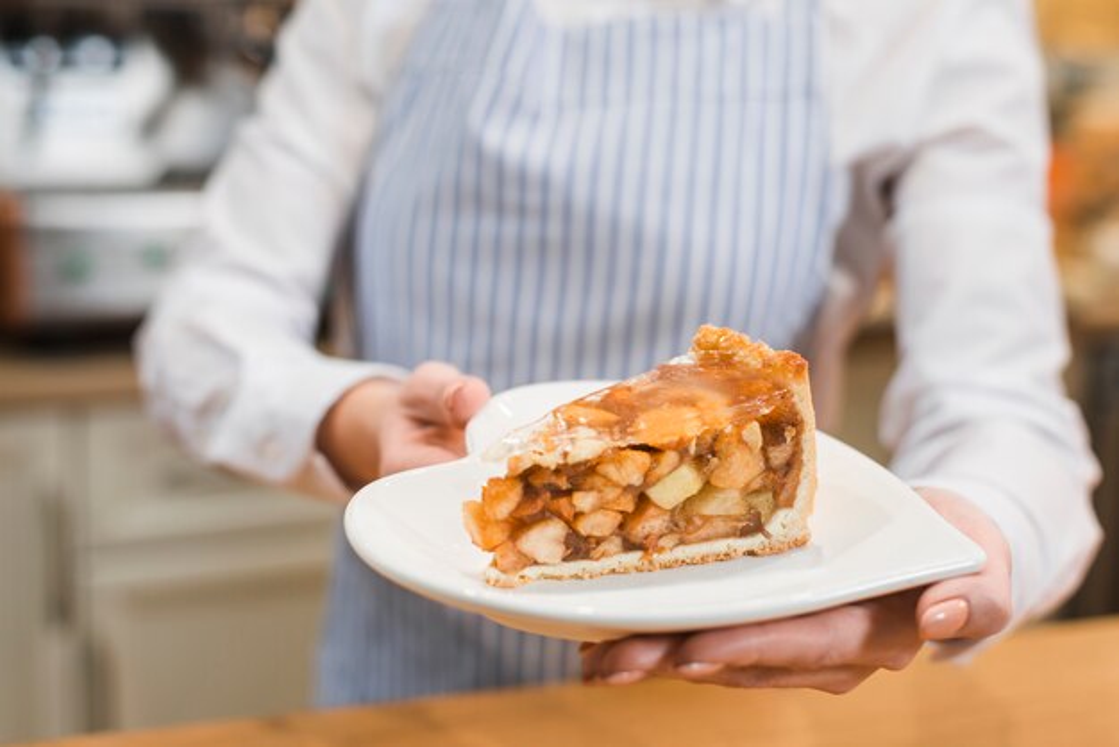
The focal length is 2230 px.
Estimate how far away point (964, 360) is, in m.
0.907
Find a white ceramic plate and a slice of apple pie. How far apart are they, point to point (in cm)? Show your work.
White ceramic plate: at (678, 597), depth ~ 70.0 cm
Slice of apple pie: at (656, 470), depth ~ 73.9 cm
Difference in the image plane ~ 3.8 cm
Depth difference = 73.9 - 70.0 = 3.9 cm
Total distance = sqrt(difference in the image plane**2 + depth difference**2) = sqrt(3.8**2 + 3.9**2) = 5.4 cm
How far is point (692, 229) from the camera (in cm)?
96.2
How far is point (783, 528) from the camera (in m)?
0.743
